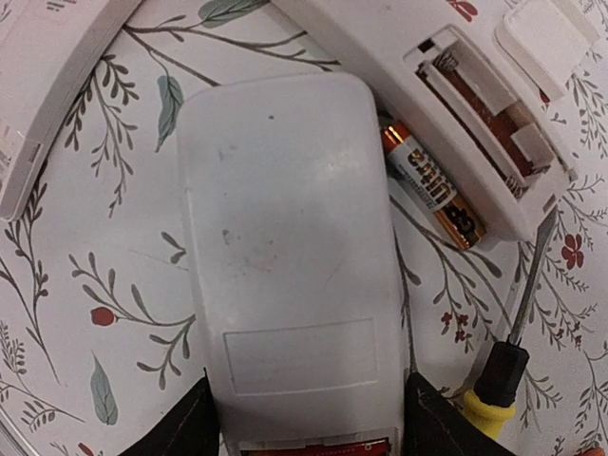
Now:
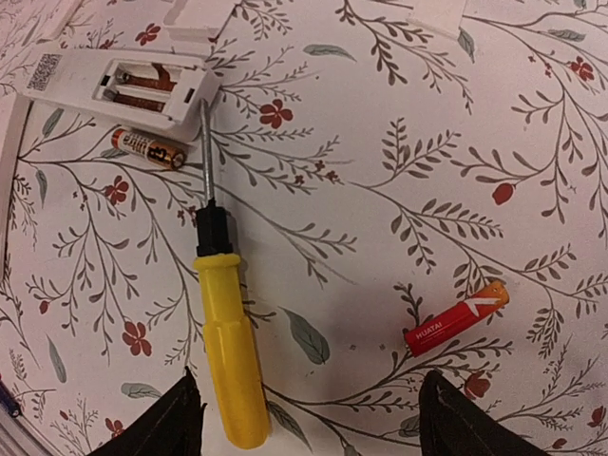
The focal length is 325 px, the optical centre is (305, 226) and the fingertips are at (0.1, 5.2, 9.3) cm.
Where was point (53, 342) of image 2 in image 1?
[106, 372]
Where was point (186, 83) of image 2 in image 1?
[552, 182]
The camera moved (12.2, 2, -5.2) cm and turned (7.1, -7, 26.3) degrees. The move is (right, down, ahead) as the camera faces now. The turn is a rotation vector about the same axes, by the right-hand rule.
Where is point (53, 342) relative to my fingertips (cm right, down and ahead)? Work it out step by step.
In image 1: (106, 372)
Lens distortion: too large to triangulate
Depth by eye ≈ 14.4 cm
Right of the camera ≈ -15.0 cm
Down from the camera ≈ 6.9 cm
Offset = (right, down, depth) − fingertips = (-15.0, 6.9, 14.4) − (0.1, 5.2, 9.3) = (-15.1, 1.7, 5.1) cm
Between the fingers? no
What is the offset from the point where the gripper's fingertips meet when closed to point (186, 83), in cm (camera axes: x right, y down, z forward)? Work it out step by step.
In image 1: (552, 182)
Lens distortion: too large to triangulate
Depth by eye ≈ 12.2 cm
Right of the camera ≈ -5.0 cm
Down from the camera ≈ -6.0 cm
Offset = (right, down, depth) − fingertips = (-5.0, -6.0, 12.2) − (0.1, 5.2, 9.3) = (-5.1, -11.2, 2.9) cm
Between the fingers? no
